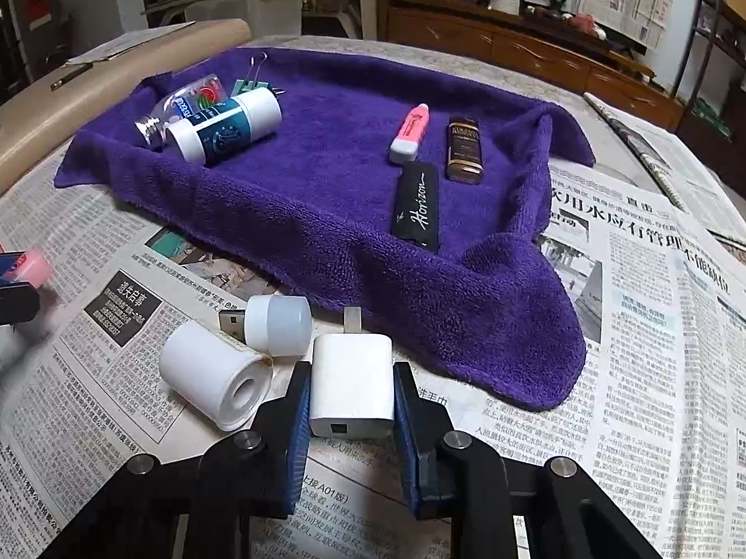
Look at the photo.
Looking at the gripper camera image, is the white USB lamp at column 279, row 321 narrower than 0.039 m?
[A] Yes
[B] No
A
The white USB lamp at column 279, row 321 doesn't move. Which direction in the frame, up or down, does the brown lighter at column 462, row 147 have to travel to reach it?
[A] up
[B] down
B
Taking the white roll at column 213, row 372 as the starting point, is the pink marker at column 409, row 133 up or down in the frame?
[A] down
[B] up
B
